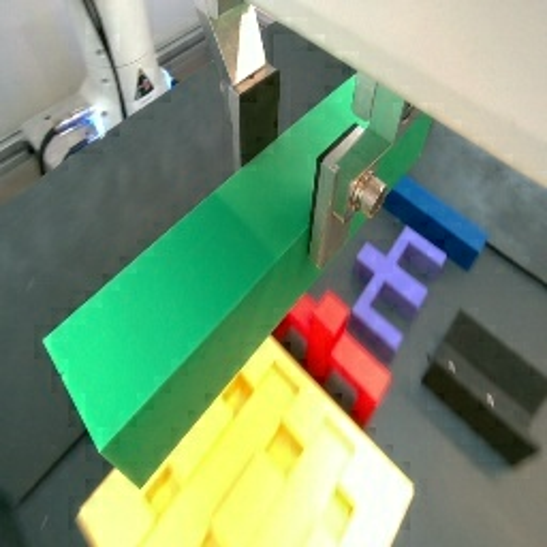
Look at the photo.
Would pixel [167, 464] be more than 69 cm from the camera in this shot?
no

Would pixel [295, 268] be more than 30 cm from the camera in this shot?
no

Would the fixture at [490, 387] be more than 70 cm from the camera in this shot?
no

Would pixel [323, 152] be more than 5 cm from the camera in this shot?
yes

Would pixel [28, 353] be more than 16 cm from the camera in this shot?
yes

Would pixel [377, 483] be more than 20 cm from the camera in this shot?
yes

